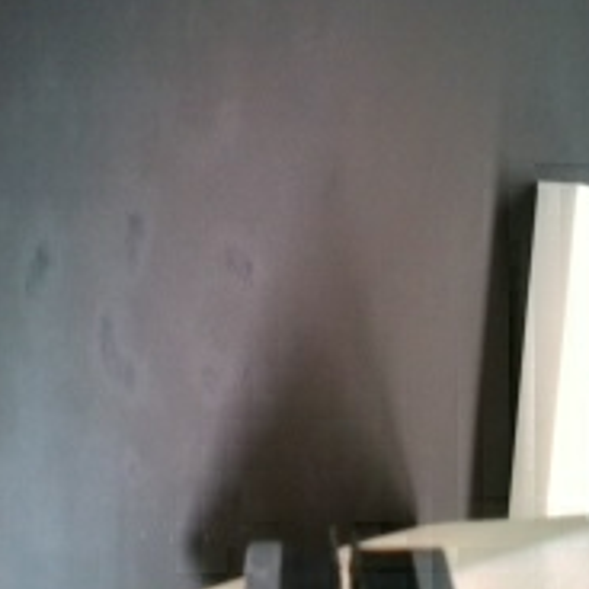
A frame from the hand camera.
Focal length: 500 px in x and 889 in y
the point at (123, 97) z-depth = 20.5 cm
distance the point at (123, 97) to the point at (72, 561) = 11.3 cm
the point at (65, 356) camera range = 21.2 cm
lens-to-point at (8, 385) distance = 21.2 cm
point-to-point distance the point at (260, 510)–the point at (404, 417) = 6.7 cm
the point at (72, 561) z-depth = 21.9 cm
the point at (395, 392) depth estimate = 21.7 cm
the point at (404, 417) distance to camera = 21.8 cm
